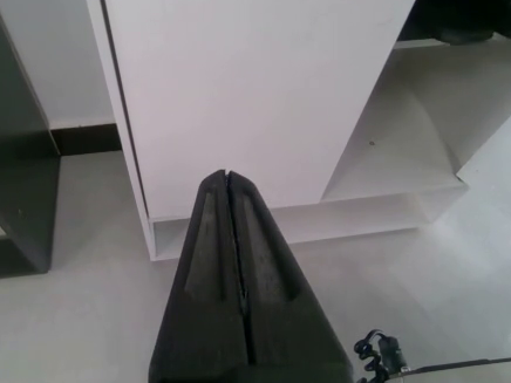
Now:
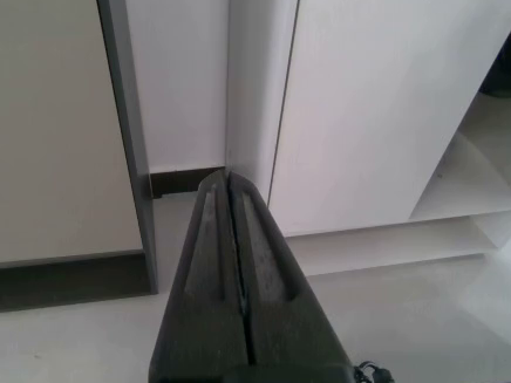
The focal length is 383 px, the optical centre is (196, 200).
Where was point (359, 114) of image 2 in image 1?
[232, 86]
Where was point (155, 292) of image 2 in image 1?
[43, 271]
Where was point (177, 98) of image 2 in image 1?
[62, 43]
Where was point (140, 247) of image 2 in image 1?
[2, 232]
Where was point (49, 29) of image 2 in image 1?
out of view
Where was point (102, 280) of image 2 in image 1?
out of view
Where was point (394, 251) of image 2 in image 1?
[316, 225]
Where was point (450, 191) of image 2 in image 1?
[380, 162]
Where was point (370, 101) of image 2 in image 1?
[245, 70]
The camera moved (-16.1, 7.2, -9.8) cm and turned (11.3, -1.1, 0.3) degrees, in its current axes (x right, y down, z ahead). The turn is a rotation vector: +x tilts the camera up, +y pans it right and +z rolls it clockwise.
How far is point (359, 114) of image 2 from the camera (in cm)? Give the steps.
Same point in image 1: (232, 86)
Lens distortion: small
Corrected for the turn = (232, 86) rotated by (-11.3, 1.1, -0.3) degrees = (238, 164)
Shift in x = 238 - 359 = -121 px
Pixels from centre = 238 - 196 = 42 px
Depth = (focal length × move right - pixels from centre × move ahead) / shift = (383 × (-16.1) - 42 × (-9.8)) / (-121) = (-6166.3 - (-411.6)) / (-121) = -5754.7 / (-121) = 47.6 cm
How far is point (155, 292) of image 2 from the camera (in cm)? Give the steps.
Same point in image 1: (43, 271)
Lens distortion: small
Corrected for the turn = (43, 271) rotated by (-11.3, 1.1, -0.3) degrees = (43, 353)
Shift in x = 43 - 155 = -112 px
Pixels from centre = 43 - 196 = -153 px
Depth = (focal length × move right - pixels from centre × move ahead) / shift = (383 × (-16.1) - (-153) × (-9.8)) / (-112) = (-6166.3 - 1499.4) / (-112) = -7665.7 / (-112) = 68.4 cm
